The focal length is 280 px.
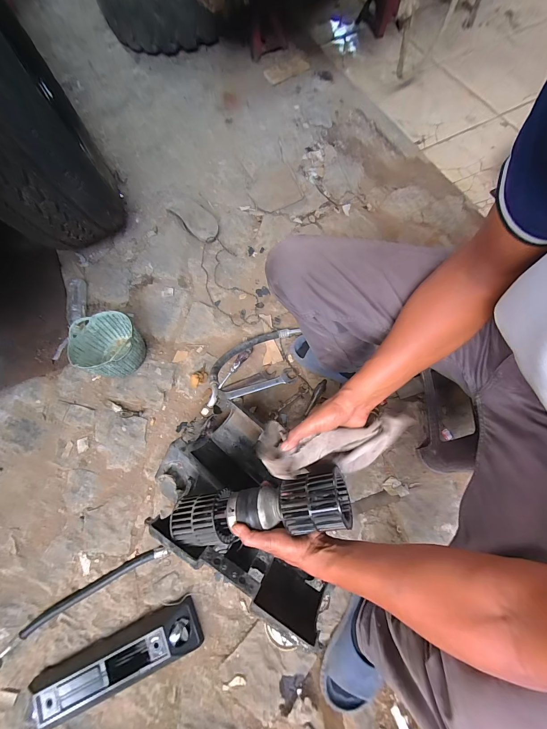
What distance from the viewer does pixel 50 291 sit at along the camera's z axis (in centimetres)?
110.0

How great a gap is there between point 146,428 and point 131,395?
11.6 cm

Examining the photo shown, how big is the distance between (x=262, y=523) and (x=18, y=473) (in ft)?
2.665

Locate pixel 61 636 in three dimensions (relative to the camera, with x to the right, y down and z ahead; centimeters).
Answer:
(-51.5, 66.2, 67.8)

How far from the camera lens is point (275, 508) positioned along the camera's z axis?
1.442 ft

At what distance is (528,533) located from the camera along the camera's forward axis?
0.299 m

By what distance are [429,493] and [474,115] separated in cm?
143.4

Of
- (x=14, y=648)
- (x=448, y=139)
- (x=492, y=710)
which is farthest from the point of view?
(x=448, y=139)

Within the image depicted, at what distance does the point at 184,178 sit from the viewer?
3.592ft

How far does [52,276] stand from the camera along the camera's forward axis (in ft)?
3.551

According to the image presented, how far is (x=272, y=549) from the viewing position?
16.29 inches

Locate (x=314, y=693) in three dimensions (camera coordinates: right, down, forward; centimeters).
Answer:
(9.2, 73.7, 62.6)

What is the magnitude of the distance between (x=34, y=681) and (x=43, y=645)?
6.0cm

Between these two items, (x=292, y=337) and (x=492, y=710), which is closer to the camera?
(x=492, y=710)

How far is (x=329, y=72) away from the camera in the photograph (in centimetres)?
117.3

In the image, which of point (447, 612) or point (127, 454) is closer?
point (447, 612)

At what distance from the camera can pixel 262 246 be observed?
3.331 ft

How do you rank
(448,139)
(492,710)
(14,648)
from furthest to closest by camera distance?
(448,139) → (14,648) → (492,710)

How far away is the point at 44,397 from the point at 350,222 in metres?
1.177

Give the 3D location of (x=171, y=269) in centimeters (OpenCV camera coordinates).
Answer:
(-36.0, -33.7, 98.5)

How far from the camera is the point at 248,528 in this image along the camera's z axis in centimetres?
42.9

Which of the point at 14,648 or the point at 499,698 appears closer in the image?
the point at 499,698

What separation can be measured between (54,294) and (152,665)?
4.016 feet
